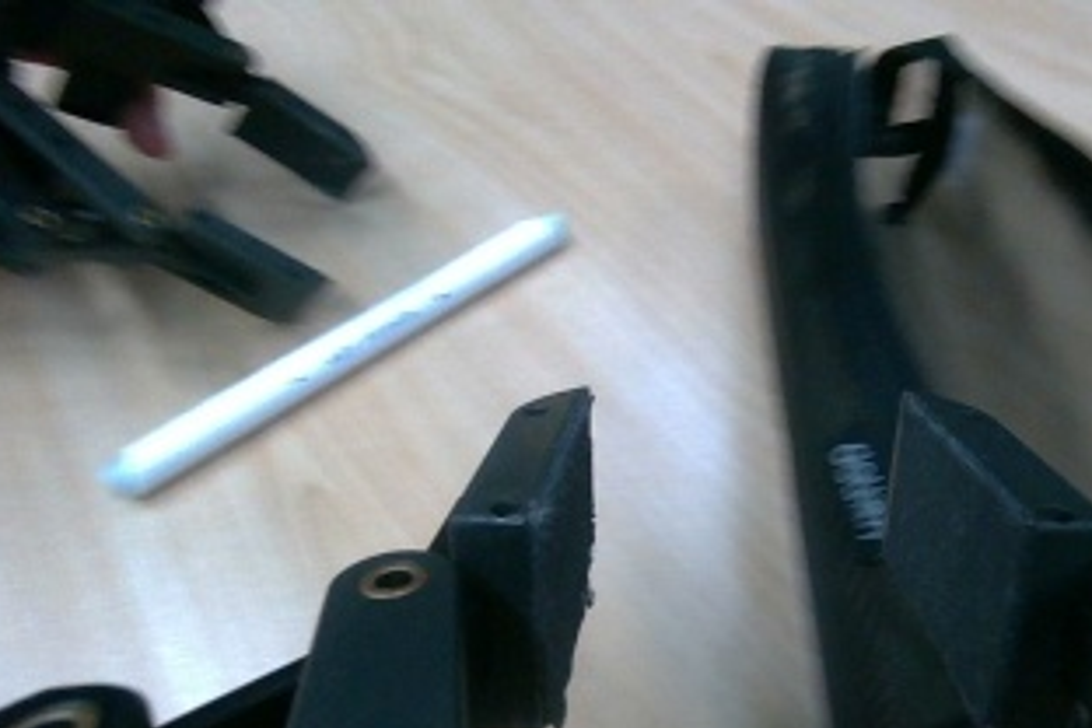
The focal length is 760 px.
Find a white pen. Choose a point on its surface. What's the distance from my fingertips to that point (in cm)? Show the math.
Where the fingertips would meet: at (726, 478), depth ~ 11.2 cm
White pen: at (159, 456), depth ~ 20.2 cm
Forward = object depth - fingertip depth = 20.2 - 11.2 = 9.0 cm
Right of the fingertips ~ -14.4 cm
Down from the fingertips ~ 0.1 cm
Straight-line distance = sqrt(forward**2 + right**2 + down**2) = sqrt(9.0**2 + (-14.4)**2 + 0.1**2) = 17.0 cm
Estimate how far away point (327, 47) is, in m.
0.328
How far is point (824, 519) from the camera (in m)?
0.133
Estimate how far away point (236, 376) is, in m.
0.223
